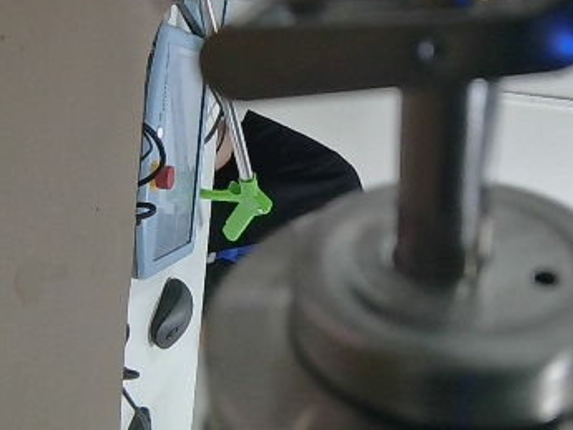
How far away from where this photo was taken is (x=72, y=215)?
1.654 ft

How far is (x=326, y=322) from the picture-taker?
0.127m

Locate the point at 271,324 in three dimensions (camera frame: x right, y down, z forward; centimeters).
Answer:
(-0.3, 1.9, 13.7)

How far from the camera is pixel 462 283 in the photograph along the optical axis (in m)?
0.131

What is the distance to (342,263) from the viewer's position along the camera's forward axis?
0.453ft

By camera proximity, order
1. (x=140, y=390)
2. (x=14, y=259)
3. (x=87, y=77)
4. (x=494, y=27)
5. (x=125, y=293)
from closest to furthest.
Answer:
(x=494, y=27) < (x=14, y=259) < (x=87, y=77) < (x=125, y=293) < (x=140, y=390)

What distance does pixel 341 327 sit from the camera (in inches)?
4.90

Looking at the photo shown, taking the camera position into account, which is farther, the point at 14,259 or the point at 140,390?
the point at 140,390

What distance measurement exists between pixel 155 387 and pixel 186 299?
0.450ft

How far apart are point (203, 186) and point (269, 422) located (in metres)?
1.131

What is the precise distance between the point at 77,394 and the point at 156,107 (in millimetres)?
403

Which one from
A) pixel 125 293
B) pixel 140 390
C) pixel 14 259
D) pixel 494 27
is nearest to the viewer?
pixel 494 27

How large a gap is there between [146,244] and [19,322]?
45.4 cm

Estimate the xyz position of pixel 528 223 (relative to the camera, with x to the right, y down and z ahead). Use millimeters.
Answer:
(46, 2, 144)

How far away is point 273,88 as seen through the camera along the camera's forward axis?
0.138m

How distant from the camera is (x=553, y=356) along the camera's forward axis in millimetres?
113

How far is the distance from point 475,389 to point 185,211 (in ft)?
3.133

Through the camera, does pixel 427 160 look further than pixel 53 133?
No

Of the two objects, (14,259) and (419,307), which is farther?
(14,259)

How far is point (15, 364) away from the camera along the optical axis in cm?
45.8

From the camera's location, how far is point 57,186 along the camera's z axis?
47.6cm

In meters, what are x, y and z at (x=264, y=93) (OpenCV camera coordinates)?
(-0.004, -0.022, 0.140)

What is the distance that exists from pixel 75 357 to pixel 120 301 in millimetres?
83
